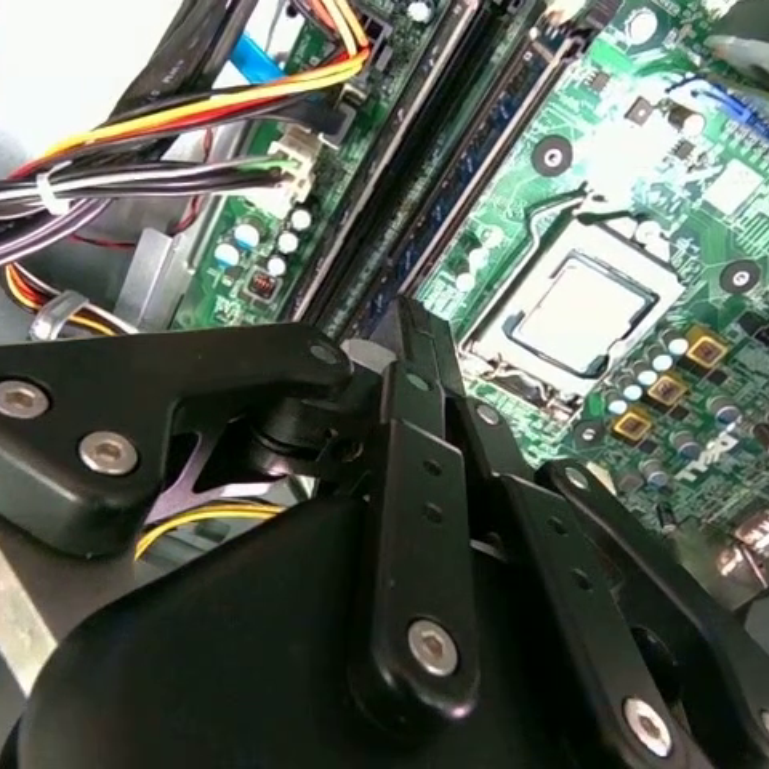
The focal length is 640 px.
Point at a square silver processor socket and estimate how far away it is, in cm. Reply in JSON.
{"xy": [583, 297], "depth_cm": 20.6}
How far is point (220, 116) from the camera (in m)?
0.141
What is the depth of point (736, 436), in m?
0.238
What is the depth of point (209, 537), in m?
0.306
